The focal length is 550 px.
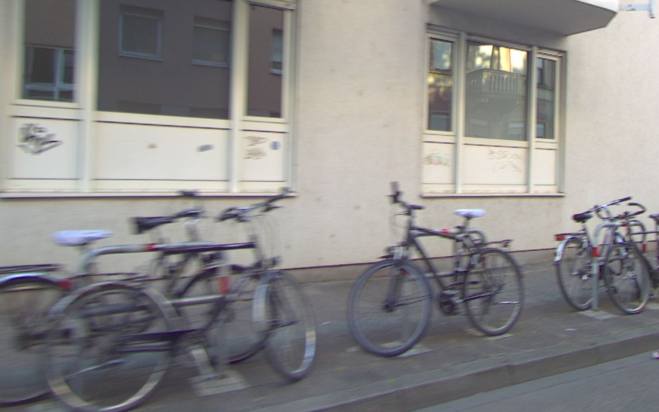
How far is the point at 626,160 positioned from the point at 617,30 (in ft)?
6.82

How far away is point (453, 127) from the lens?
7.16 metres

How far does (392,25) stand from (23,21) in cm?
551

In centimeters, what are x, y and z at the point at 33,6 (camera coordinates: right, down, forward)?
(-439, -284, 806)

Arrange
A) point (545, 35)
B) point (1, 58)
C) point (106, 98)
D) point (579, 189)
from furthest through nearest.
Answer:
point (579, 189) → point (545, 35) → point (106, 98) → point (1, 58)

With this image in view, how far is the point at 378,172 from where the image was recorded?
21.6 ft

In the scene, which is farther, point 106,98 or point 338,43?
point 338,43

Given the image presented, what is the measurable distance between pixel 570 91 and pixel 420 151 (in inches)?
118

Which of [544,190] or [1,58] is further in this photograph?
[544,190]

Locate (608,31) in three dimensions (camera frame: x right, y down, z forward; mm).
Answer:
(4563, -2739, 8592)

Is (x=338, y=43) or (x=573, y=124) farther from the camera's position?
(x=573, y=124)

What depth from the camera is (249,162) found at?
592 centimetres

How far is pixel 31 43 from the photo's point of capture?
810 centimetres

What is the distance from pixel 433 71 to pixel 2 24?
8854 millimetres

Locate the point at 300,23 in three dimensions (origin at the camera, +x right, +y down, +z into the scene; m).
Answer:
(-0.32, -1.94, 5.92)

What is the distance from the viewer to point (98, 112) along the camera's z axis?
5095 mm

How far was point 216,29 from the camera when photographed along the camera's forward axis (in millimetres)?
5552

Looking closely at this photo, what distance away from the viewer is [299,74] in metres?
5.97

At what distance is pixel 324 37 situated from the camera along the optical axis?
239 inches

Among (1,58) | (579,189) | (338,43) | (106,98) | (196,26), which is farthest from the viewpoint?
(579,189)

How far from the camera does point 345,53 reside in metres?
6.20

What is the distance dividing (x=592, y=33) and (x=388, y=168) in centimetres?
447

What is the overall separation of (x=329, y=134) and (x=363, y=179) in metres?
0.67
